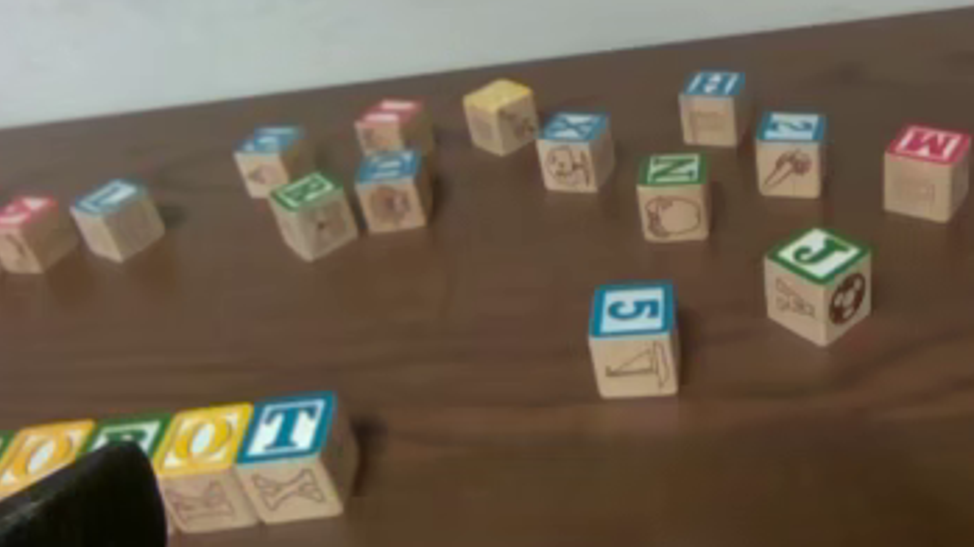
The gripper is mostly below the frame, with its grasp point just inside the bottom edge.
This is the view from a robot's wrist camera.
The straight-line distance between the gripper tips and the blue-lettered cube at 297,456 is nine inches.
Along the gripper's pointing direction, the block at 819,266 lies ahead of the fingertips by nine inches.
